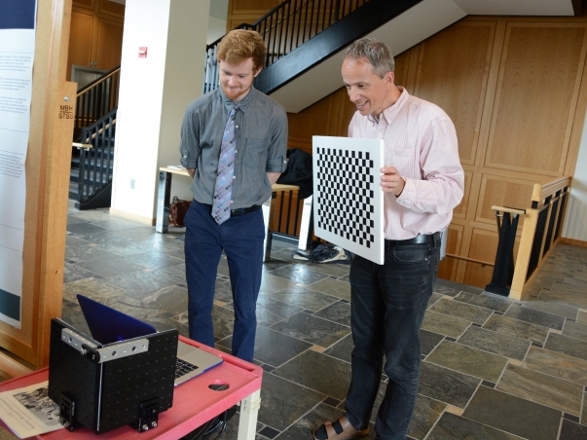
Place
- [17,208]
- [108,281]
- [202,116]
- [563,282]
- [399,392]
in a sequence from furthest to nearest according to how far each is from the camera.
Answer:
[563,282] → [108,281] → [202,116] → [399,392] → [17,208]

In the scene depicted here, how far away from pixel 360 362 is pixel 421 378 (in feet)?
3.31

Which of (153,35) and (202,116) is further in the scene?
(153,35)

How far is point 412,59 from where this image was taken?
880cm

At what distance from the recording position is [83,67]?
10.2m

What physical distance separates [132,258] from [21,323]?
3.17 m

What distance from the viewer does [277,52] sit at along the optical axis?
871cm

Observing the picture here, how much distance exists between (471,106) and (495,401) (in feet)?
21.4

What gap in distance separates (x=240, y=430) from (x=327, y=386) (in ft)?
4.74

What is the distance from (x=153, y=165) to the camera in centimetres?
621

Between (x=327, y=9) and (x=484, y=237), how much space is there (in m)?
4.40

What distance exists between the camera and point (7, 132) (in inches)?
64.7

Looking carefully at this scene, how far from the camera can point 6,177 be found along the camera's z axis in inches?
65.5

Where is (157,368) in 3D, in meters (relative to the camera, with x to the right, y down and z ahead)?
(-0.28, 0.30, 1.11)

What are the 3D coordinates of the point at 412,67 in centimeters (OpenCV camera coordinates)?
(189, -243, 883)

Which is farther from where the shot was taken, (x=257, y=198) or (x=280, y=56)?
(x=280, y=56)

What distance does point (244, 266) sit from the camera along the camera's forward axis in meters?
2.36

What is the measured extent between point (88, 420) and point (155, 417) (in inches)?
5.4

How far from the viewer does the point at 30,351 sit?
5.49 ft

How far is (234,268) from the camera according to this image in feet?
7.83

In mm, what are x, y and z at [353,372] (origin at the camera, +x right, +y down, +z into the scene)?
(236, 597, 2162)

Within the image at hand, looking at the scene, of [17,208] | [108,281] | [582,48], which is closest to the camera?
[17,208]

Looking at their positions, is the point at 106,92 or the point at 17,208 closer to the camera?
the point at 17,208
